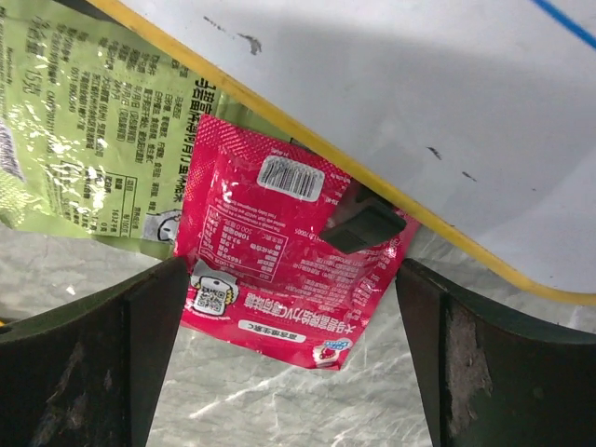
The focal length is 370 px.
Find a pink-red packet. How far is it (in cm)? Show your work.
Location: (274, 291)
Opposite edges: (181, 215), (385, 287)
Apparent span = sqrt((385 - 181)^2 + (287 - 215)^2) = 216 px
Actual span: about 8.7 cm
Depth = focal length * actual span / apparent span = 370 * 8.7 / 216 = 14.9 cm
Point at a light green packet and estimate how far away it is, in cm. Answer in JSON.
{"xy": [100, 109], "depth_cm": 11.8}
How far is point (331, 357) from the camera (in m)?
0.174
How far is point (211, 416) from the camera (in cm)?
20.8
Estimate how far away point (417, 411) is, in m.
0.189
